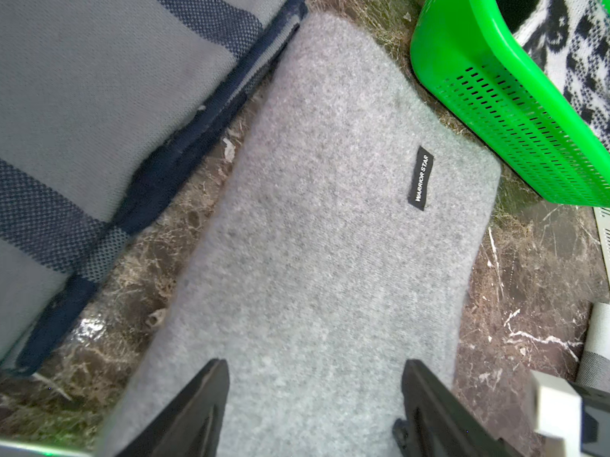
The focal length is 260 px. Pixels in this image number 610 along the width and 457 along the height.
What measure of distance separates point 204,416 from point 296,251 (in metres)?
0.11

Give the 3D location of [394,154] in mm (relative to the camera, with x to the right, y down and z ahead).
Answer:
(77, -60, 218)

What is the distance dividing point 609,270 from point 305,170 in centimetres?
56.2

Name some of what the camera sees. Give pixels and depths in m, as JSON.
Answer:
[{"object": "grey scarf", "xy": [333, 238], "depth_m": 0.178}]

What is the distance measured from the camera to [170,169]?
6.35 inches

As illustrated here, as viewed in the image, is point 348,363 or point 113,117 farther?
point 348,363

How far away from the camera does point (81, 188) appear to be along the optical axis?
0.434 ft

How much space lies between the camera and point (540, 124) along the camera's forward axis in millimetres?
214

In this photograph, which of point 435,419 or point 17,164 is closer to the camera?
point 435,419

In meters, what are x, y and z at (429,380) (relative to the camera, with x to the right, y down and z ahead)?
(0.040, 0.046, 0.081)

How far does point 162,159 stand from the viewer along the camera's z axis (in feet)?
0.51

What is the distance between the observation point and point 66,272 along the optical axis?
138mm

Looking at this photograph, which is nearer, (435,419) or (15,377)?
(435,419)

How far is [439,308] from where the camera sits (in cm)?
23.3

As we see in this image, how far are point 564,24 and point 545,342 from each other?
0.36m

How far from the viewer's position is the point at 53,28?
0.13 meters

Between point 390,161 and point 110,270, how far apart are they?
0.21m

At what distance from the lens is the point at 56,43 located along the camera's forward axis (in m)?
0.13
